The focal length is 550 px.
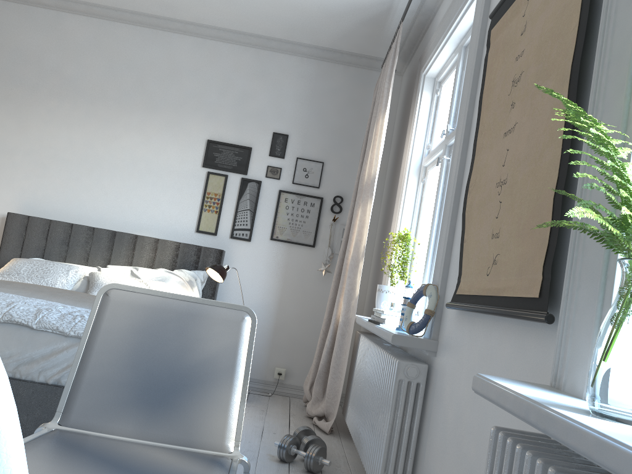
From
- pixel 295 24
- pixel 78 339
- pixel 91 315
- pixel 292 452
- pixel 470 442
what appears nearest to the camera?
pixel 91 315

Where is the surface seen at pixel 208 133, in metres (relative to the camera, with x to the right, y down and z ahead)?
(-0.88, -0.93, 4.48)

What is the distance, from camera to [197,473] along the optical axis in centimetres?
114

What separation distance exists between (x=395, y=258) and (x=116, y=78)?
2790mm

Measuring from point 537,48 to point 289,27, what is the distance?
3009mm

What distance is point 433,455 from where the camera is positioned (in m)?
1.99

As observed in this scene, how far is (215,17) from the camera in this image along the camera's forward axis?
168 inches

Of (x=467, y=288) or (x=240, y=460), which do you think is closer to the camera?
(x=240, y=460)

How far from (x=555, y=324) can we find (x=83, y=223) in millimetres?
3959

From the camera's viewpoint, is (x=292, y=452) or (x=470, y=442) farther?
(x=292, y=452)

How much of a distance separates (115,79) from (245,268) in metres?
1.88

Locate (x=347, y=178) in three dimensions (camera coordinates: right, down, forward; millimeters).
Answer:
(262, -568, 4504)

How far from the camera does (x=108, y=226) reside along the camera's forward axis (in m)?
4.39

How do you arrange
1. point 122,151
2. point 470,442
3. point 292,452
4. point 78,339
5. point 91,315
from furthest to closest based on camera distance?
point 122,151, point 292,452, point 78,339, point 470,442, point 91,315

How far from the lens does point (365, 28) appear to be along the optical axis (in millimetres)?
4035

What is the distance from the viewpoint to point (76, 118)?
174 inches

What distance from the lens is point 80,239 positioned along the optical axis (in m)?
4.20

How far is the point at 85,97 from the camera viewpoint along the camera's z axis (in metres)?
4.45

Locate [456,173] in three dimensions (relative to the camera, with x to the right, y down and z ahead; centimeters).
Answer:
(59, -31, 228)

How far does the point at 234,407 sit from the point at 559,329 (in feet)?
2.57

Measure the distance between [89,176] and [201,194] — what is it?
0.90 m

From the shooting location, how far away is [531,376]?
134cm

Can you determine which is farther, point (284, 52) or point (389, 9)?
point (284, 52)
